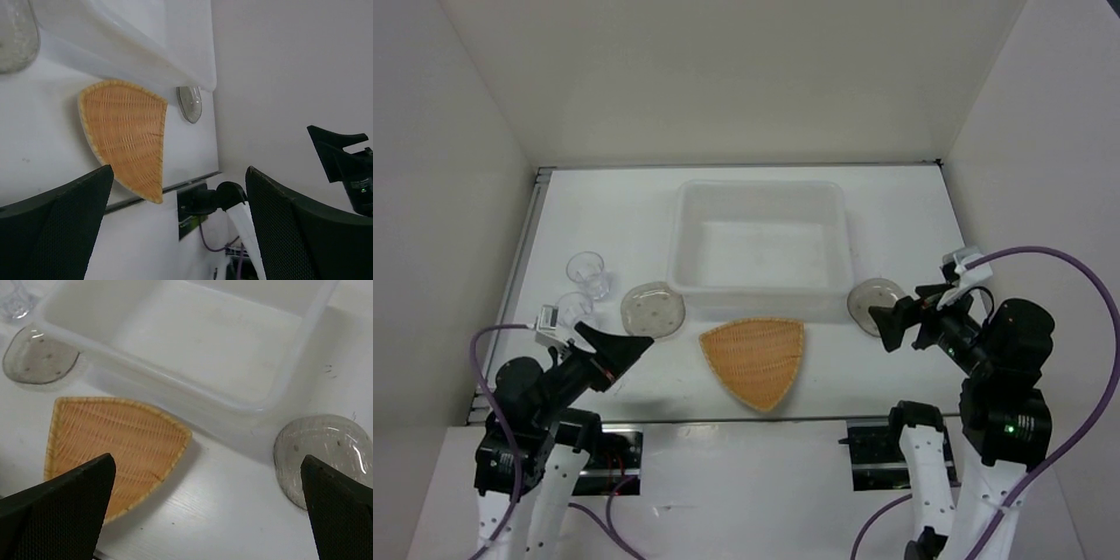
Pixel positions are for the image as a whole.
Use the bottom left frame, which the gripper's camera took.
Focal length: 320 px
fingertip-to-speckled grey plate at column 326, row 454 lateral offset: 162 mm right
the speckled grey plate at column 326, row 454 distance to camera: 473 mm
